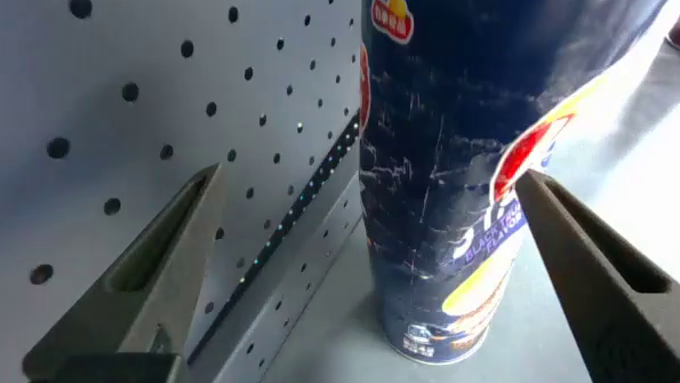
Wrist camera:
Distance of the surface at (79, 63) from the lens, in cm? The surface at (79, 63) sits about 10.7cm away.
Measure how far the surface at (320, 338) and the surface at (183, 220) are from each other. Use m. That's roughly 0.156m.
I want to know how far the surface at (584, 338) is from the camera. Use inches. Estimated at 3.4in.
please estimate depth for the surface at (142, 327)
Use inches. 2.8in, roughly.
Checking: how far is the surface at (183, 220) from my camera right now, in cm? Approximately 9.5cm.
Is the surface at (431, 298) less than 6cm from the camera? no
